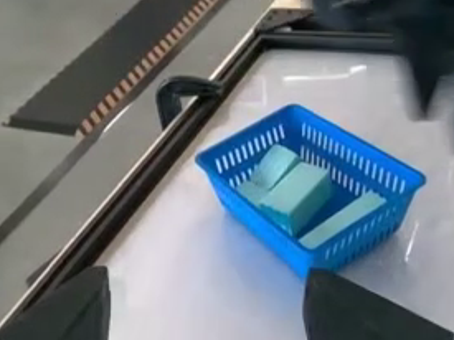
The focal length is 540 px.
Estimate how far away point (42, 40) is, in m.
3.106
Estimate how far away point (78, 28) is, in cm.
309.6
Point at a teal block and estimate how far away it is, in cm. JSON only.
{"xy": [365, 205], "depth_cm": 41.9}
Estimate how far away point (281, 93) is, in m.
0.618
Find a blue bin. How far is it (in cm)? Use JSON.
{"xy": [362, 167], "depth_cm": 44.0}
